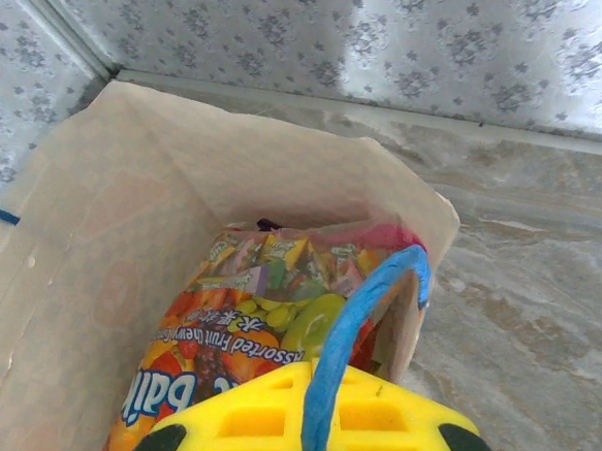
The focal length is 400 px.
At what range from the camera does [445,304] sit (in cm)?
41.8

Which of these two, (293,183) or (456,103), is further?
(456,103)

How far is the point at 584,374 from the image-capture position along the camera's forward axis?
0.364 metres

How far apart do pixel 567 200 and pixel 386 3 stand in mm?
286

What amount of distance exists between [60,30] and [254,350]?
2.192 feet

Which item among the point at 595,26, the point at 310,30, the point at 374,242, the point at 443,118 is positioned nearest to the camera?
the point at 374,242

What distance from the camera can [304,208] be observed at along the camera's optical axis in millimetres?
295

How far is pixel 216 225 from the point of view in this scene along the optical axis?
0.354 metres

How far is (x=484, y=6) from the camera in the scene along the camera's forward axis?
1.230ft

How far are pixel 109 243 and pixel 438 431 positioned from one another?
0.258 meters

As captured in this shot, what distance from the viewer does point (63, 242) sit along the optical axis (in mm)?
240

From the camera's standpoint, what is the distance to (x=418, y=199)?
21.5cm

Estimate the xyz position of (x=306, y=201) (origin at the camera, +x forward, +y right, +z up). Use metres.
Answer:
(0.285, 0.004, 0.017)

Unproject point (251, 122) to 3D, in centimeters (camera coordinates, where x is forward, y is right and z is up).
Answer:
(22.8, -2.8, 5.8)

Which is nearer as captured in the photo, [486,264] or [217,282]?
[217,282]

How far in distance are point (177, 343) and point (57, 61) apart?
2.052 ft

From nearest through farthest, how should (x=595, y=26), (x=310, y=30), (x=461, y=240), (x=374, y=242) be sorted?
1. (x=374, y=242)
2. (x=595, y=26)
3. (x=461, y=240)
4. (x=310, y=30)

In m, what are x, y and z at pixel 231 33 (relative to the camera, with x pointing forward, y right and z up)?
(0.536, -0.092, 0.255)

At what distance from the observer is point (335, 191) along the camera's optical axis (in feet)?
0.848

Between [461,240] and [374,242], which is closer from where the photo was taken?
[374,242]

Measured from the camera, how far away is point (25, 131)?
25.23 inches

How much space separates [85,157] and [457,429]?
243 millimetres

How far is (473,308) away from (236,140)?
11.94 inches
